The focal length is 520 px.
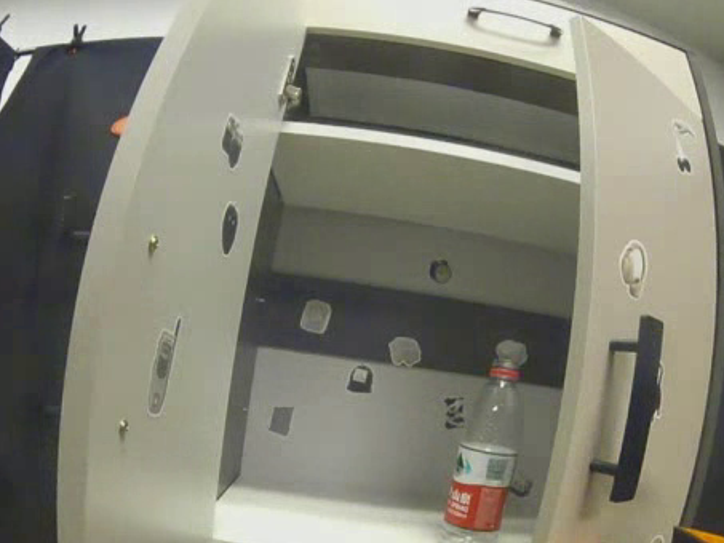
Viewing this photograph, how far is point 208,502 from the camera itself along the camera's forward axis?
1.200 feet

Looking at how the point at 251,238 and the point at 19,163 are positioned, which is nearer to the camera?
the point at 251,238

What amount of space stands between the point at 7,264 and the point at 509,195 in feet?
2.910

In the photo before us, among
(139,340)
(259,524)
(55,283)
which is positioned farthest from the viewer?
(55,283)

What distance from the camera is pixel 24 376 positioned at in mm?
791

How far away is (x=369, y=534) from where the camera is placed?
0.463 metres

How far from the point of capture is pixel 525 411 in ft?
2.283

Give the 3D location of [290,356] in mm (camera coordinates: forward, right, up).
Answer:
(700, -101, -134)

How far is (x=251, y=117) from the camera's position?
38.2cm

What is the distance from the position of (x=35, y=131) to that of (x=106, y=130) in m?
0.174

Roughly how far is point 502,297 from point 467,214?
0.508ft

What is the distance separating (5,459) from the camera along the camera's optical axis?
733 millimetres

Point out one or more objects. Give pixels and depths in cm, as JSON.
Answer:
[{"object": "red label", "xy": [485, 455], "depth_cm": 44.6}, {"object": "white two-door cabinet", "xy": [425, 16], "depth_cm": 54.0}]

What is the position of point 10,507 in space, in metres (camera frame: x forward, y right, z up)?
(0.709, -0.683, -0.472)

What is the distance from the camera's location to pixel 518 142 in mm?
744

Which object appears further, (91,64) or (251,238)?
(91,64)

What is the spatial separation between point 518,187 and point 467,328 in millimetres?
257

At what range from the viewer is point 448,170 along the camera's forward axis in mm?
568
